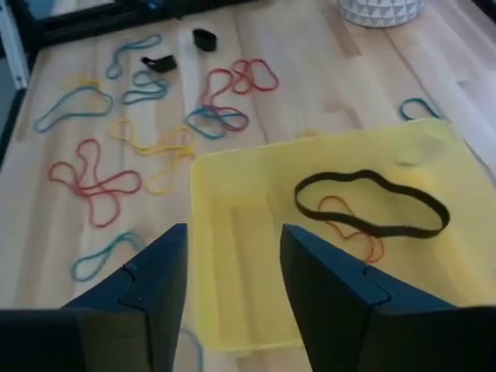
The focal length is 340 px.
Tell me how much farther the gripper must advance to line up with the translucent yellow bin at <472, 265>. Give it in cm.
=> 16
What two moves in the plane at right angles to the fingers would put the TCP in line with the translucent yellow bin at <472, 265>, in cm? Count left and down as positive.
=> -23, 12
